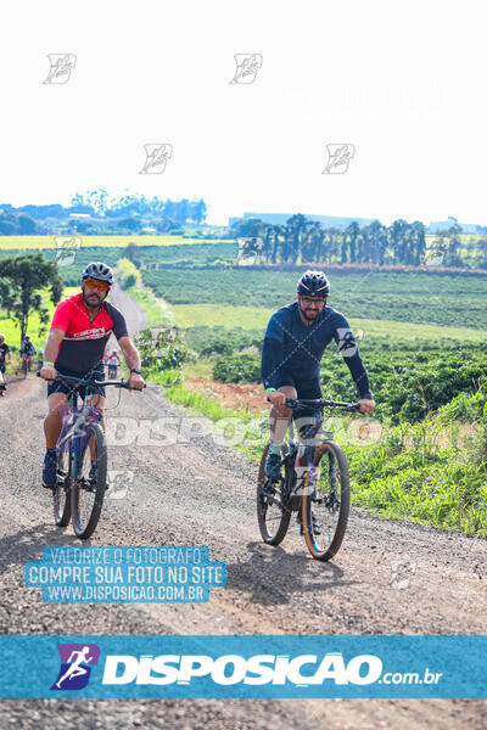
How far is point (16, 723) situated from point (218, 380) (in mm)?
28623

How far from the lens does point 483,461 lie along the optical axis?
9.16m

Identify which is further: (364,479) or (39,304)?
(39,304)

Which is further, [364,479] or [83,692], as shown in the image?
[364,479]

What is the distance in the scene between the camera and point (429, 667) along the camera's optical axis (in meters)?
3.90

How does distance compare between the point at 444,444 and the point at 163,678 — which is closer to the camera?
the point at 163,678

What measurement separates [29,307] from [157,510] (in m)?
41.9

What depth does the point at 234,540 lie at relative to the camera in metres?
6.86

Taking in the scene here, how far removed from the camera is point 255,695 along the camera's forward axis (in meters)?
3.54

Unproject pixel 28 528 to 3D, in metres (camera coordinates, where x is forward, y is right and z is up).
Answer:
(7.00, -2.20, -1.68)

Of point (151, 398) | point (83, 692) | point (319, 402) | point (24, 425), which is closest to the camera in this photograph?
point (83, 692)

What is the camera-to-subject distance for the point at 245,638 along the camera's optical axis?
13.8ft

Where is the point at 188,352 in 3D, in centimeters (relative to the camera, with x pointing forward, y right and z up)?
(3859, -312, 72)

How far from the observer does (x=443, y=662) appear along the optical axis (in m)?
3.97

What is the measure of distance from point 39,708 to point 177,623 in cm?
116

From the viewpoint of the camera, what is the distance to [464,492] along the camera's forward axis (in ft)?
28.8

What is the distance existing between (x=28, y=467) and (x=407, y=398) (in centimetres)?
796

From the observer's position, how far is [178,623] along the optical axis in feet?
14.4

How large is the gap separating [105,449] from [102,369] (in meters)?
1.04

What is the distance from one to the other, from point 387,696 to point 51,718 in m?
1.70

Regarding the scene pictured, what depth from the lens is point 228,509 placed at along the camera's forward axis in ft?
29.2

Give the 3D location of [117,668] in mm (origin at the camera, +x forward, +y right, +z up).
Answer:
(3773, -695, -1674)

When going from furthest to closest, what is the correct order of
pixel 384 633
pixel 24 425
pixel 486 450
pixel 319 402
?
pixel 24 425 → pixel 486 450 → pixel 319 402 → pixel 384 633
